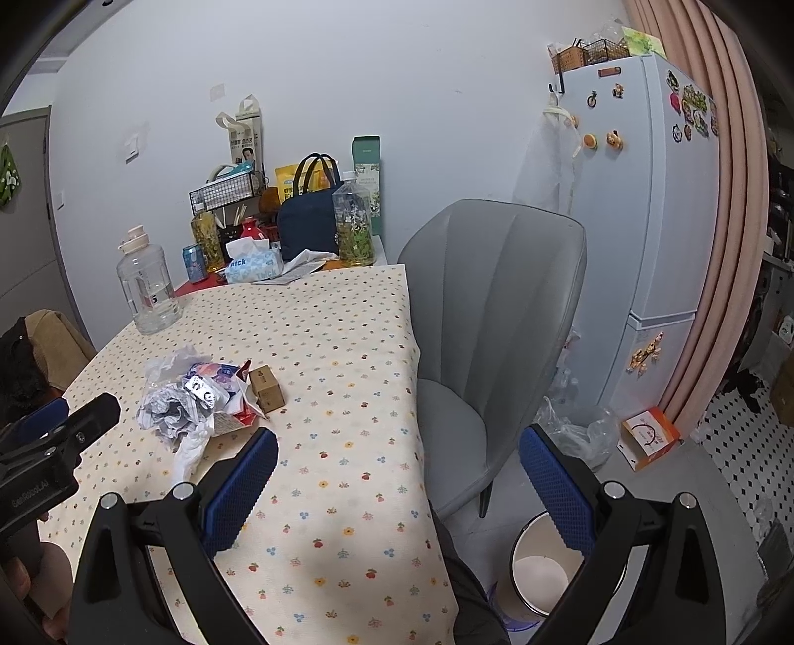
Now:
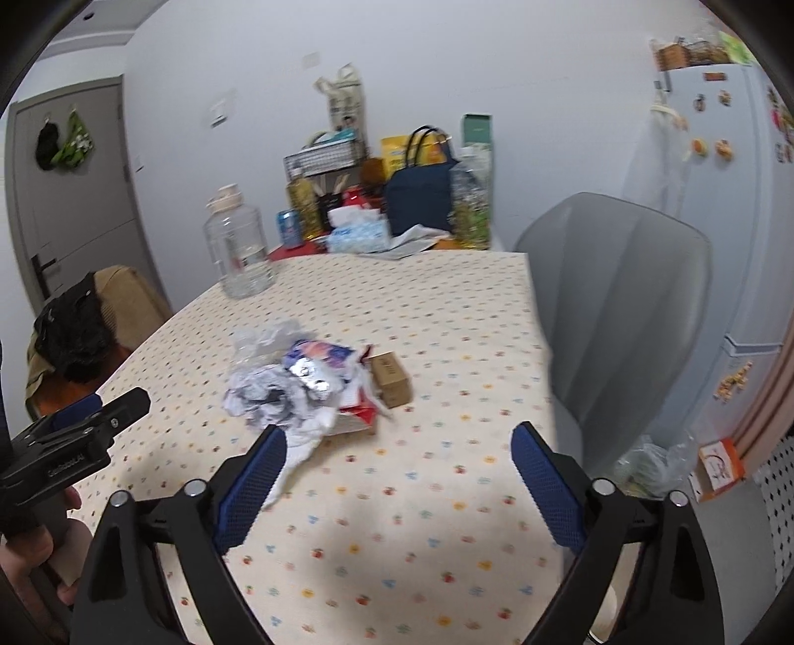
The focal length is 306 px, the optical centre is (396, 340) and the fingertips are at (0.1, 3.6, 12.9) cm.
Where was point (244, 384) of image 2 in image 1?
[151, 401]
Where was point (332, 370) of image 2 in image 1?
[220, 384]
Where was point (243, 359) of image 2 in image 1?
[152, 384]
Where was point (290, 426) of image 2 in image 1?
[188, 432]
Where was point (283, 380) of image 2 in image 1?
[178, 394]
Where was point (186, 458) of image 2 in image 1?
[116, 473]
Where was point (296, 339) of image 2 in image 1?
[193, 363]
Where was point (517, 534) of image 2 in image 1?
[375, 505]
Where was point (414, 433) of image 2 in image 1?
[287, 429]
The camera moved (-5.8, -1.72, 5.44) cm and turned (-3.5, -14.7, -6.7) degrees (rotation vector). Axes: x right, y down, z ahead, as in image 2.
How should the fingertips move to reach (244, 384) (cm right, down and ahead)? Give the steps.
Same point in image 1: (151, 401)
Lens distortion: too large to triangulate
Depth by eye ≈ 23.6 cm
Right of the camera ≈ -13.0 cm
Down from the camera ≈ 3.7 cm
From the fingertips = (right, down, depth) − fingertips = (-13.0, 3.7, 23.6) − (0.1, 3.6, 12.9) = (-13.1, 0.1, 10.7) cm
Would closing now pinch that exact spot? no
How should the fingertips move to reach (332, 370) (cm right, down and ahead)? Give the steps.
Same point in image 1: (220, 384)
Lens distortion: too large to triangulate
Depth by eye ≈ 28.6 cm
Right of the camera = (x − centre x) × depth / focal length = (332 − 396) × 28.6 / 306 = -6.0 cm
Down from the camera = (y − centre y) × depth / focal length = (370 − 340) × 28.6 / 306 = 2.8 cm
From the fingertips = (right, down, depth) − fingertips = (-6.0, 2.8, 28.6) − (0.1, 3.6, 12.9) = (-6.1, -0.8, 15.7) cm
Would closing now pinch that exact spot? no
